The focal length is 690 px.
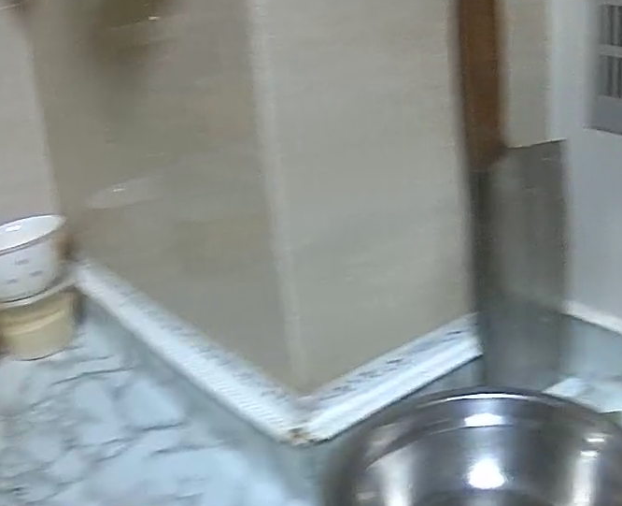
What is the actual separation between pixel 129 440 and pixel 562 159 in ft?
1.312

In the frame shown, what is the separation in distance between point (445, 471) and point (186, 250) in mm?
239

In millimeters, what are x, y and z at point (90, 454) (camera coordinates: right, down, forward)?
(-182, 154, 527)

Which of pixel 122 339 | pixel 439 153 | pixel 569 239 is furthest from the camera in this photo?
pixel 122 339

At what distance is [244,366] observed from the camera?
1.569 ft

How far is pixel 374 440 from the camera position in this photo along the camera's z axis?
417mm

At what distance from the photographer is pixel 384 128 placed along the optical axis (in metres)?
0.413

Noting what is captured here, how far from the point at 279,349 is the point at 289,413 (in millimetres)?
43

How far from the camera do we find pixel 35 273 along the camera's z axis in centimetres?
67.4

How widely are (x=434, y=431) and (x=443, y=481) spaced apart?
33 mm

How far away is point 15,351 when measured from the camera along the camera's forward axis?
707mm

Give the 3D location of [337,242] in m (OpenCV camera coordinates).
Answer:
(0.016, -0.006, 0.413)

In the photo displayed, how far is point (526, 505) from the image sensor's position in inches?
16.01

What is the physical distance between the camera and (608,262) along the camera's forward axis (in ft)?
1.637

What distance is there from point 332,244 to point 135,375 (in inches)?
12.33

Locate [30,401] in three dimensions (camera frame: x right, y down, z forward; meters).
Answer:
(-0.273, 0.130, 0.619)

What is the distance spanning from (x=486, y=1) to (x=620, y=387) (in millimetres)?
312

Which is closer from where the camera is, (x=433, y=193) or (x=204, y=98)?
(x=204, y=98)

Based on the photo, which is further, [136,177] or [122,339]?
[122,339]

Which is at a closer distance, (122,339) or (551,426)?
(551,426)

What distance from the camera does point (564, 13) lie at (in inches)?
18.46

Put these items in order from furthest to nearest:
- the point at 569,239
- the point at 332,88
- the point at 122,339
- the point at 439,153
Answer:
the point at 122,339
the point at 569,239
the point at 439,153
the point at 332,88

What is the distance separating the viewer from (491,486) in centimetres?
42.7
